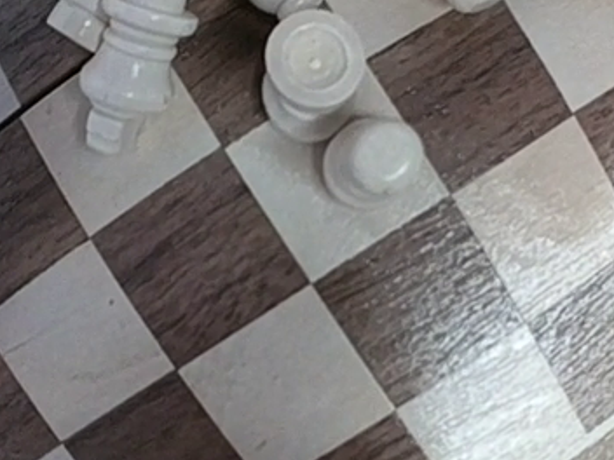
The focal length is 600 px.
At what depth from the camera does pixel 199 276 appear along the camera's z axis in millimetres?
109

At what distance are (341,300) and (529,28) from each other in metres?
0.065

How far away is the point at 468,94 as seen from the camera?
0.108m

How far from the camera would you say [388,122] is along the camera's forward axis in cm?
8.3

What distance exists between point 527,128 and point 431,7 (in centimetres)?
3.0

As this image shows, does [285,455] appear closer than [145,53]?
No

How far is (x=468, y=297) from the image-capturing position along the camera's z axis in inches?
4.33

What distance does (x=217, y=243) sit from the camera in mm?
109

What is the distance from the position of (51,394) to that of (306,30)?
0.085m

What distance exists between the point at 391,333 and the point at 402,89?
46 millimetres

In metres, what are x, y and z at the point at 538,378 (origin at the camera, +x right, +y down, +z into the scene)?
(0.046, 0.030, 0.111)

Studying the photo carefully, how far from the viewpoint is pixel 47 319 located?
0.109m

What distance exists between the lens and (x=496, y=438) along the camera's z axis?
0.365ft

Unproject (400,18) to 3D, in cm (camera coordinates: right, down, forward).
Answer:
(1.7, -4.0, 10.7)

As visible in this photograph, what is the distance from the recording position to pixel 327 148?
0.344 feet

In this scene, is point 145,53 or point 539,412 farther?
point 539,412

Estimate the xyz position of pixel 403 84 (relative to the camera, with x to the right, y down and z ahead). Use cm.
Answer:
(1.8, -2.7, 10.8)

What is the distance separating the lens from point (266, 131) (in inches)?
4.26

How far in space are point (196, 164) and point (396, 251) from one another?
0.040 metres

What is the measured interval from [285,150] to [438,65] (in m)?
0.033
